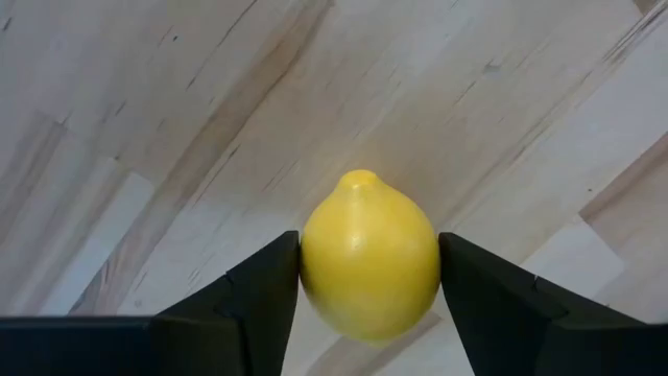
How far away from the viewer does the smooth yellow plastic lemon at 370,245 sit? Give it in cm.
It's roughly 9 cm from the lens.
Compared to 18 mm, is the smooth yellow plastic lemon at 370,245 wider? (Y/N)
Y.
